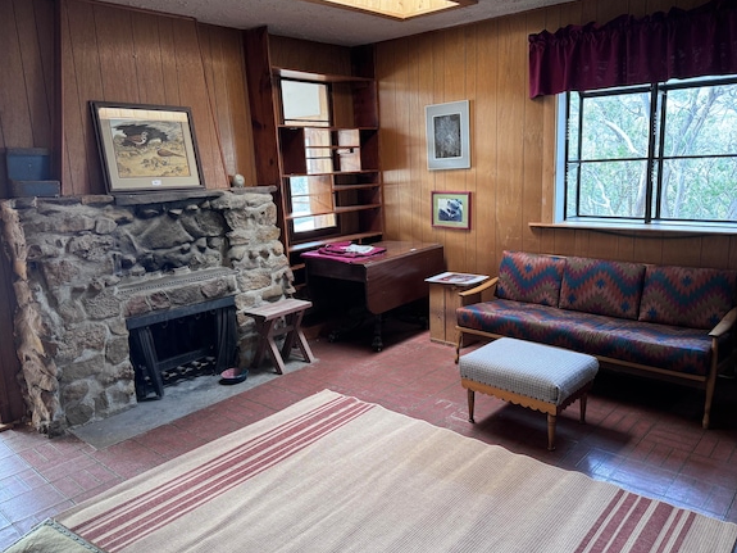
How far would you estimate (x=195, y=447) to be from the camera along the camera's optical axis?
303cm

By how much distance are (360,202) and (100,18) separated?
2625mm

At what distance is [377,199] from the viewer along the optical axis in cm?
520

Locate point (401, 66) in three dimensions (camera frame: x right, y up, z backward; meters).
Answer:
(0.30, 1.88, -4.82)

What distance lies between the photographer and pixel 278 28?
4.24 m

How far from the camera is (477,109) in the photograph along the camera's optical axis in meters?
4.41

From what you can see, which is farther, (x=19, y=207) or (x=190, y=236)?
(x=190, y=236)

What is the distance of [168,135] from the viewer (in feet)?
12.3

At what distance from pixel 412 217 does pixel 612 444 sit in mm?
2788

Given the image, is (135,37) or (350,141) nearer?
(135,37)

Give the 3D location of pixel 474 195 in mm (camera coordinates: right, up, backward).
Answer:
(903, 686, -4562)

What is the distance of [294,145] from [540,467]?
3.10 metres

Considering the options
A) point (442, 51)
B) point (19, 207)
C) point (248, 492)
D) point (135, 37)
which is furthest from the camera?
point (442, 51)

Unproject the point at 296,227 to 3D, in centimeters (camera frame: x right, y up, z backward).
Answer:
(-63, 43, -478)

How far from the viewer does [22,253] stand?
3093 mm

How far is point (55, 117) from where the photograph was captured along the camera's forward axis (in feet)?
10.8

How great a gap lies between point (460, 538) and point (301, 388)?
1809 mm

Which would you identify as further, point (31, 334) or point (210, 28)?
point (210, 28)

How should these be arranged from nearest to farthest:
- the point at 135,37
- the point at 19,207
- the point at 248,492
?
the point at 248,492
the point at 19,207
the point at 135,37

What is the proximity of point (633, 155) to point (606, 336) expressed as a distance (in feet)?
4.71

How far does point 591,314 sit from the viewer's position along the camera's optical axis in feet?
12.3

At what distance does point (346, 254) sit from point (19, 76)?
96.9 inches

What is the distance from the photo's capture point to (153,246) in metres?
3.71
